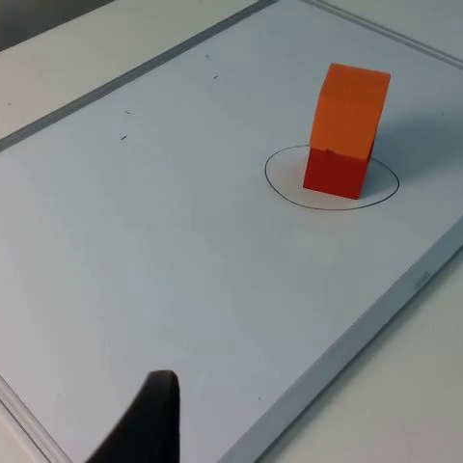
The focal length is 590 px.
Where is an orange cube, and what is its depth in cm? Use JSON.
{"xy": [353, 92], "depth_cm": 46.3}
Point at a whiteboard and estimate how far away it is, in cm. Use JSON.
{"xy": [122, 246], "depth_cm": 50.3}
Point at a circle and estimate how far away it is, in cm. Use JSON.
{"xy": [285, 166], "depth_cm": 55.9}
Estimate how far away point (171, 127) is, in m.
0.605
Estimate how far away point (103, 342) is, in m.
0.442
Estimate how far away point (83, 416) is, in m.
0.406
